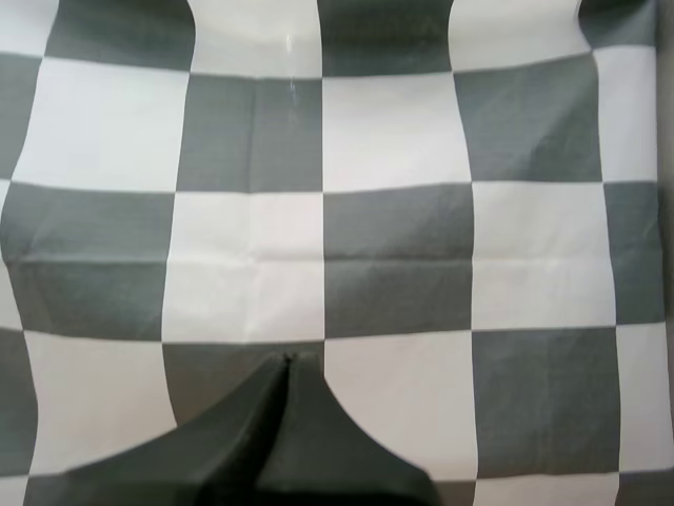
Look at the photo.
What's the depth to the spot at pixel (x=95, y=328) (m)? I'd say 0.392 meters.
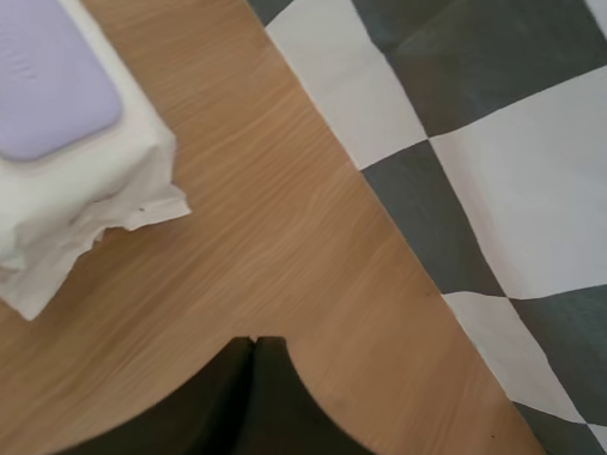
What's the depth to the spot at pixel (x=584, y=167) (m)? I'd say 0.292 meters.
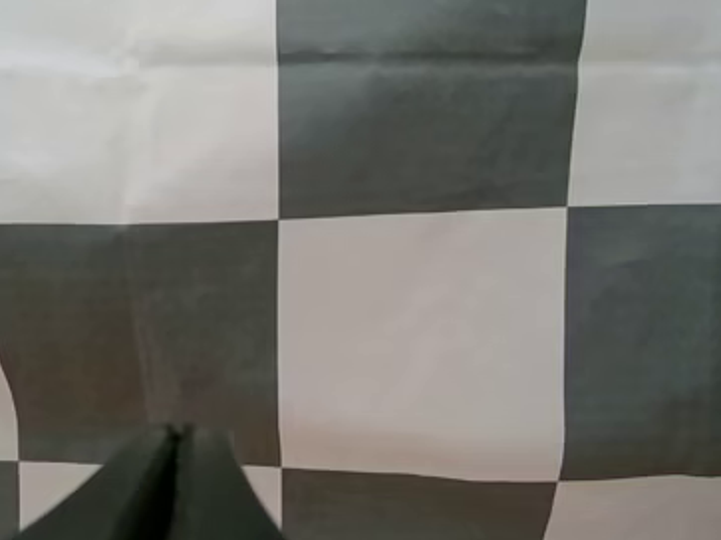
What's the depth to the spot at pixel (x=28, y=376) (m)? I'd say 0.404 meters.
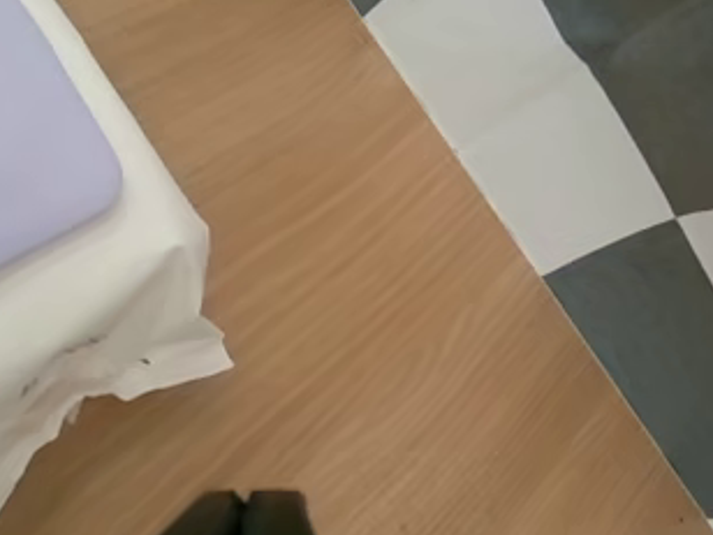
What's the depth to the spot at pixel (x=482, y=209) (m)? I'd say 0.437 meters.
